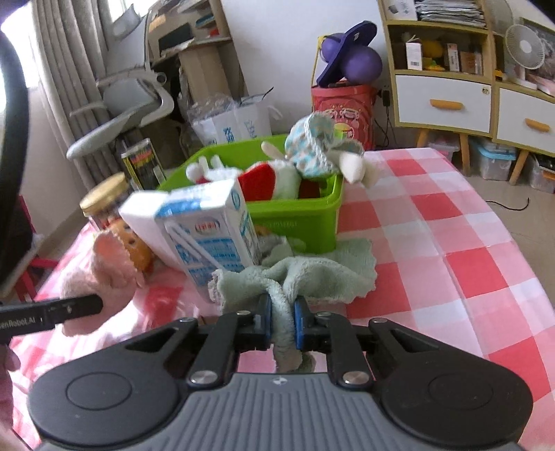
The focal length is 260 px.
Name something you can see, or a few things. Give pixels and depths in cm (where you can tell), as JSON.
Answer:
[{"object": "milk carton", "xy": [211, 239], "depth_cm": 19.1}, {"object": "bunched green cloth", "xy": [301, 277]}, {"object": "green bin", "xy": [298, 218], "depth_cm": 23.0}]

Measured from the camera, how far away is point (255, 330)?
0.090 m

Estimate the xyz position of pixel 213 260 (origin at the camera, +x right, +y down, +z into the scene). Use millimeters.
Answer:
(-54, 15, 204)

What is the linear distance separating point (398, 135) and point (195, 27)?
1.359 m

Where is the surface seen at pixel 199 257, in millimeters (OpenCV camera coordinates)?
(-65, 14, 204)

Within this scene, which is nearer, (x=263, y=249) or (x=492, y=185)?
(x=263, y=249)

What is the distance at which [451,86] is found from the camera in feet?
2.011

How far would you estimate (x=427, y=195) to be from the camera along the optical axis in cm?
29.8

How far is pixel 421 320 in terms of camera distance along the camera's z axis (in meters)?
0.178

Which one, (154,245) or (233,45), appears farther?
(233,45)

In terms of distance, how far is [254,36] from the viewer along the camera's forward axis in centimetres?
101.0

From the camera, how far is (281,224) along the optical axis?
240 millimetres

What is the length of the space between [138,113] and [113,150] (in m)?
0.531

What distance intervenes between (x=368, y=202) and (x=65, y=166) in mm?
1855

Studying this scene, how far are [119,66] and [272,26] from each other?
34.20 inches

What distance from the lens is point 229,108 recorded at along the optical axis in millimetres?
1049

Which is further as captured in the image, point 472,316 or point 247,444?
point 472,316

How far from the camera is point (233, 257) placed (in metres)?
0.201
